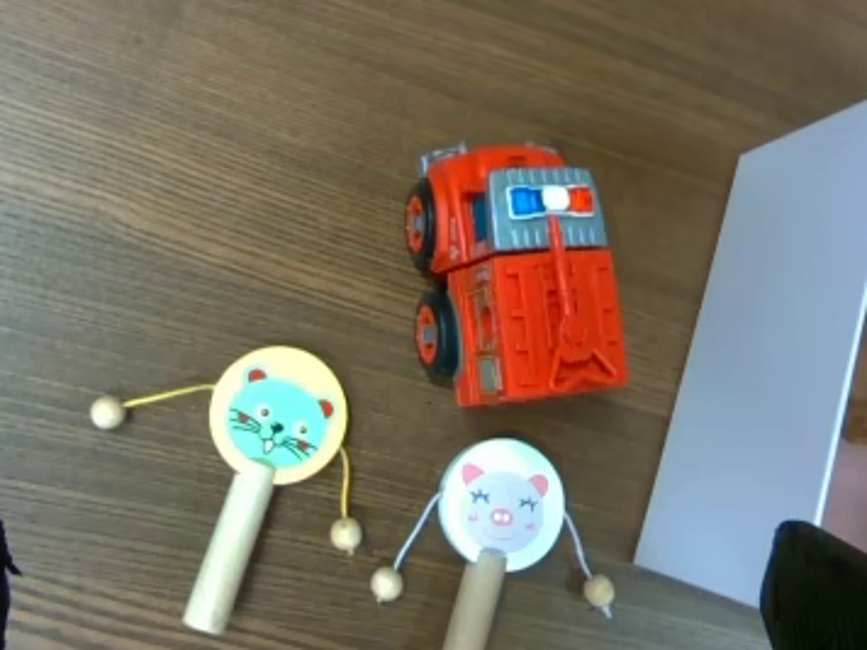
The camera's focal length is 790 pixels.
<question>In 'from the camera, the rattle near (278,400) is on the ___ of the red toy car', which option is incorrect, right or left?</question>
<answer>Right.</answer>
<question>If the two objects switched spots, which would shift left in the camera's view, the red toy car or the handle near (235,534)?</question>
<answer>The red toy car.</answer>
<question>If I add a logo on one half, which half makes it overlap the handle, right or left?</question>
<answer>Left.</answer>
<question>From the camera's view, to sweep the rattle away from the gripper, do you sweep to the left?</question>
<answer>Yes.</answer>
